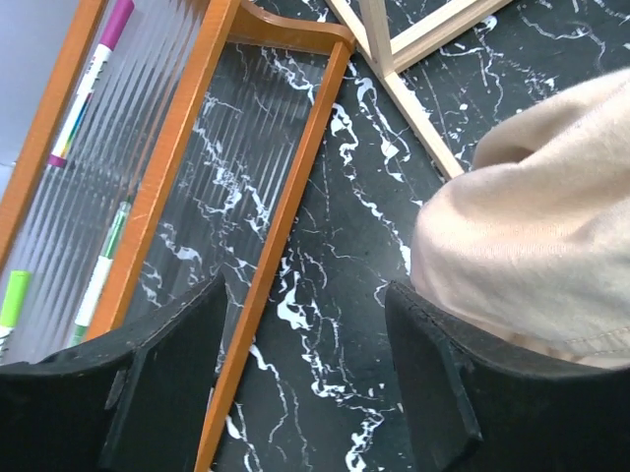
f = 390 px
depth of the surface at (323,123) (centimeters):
39.0
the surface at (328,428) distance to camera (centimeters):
35.8
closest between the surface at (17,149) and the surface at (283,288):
surface at (283,288)
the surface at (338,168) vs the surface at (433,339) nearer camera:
surface at (433,339)
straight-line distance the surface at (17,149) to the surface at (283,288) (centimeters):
42.3
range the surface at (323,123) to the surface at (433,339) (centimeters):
32.9
